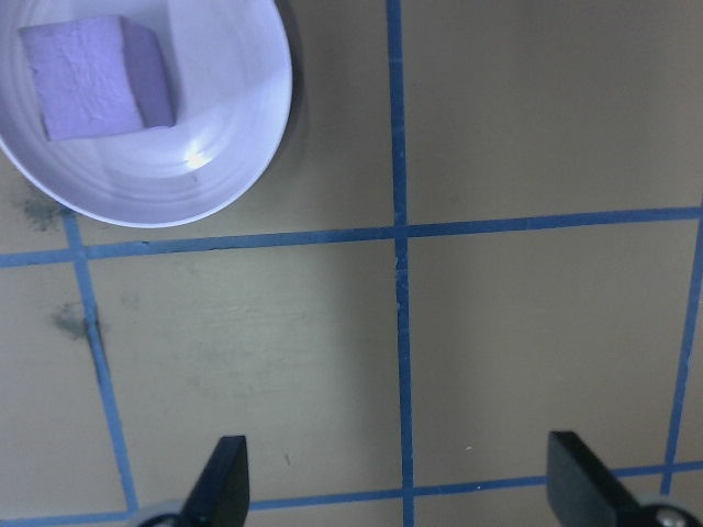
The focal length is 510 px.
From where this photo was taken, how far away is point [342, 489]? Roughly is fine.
48 cm
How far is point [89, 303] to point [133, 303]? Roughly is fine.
4 cm
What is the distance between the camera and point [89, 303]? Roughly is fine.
41 cm
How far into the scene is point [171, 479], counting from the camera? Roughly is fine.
47 cm
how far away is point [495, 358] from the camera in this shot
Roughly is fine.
45 cm
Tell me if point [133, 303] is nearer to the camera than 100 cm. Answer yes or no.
Yes
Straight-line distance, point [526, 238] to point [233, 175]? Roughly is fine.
24 cm
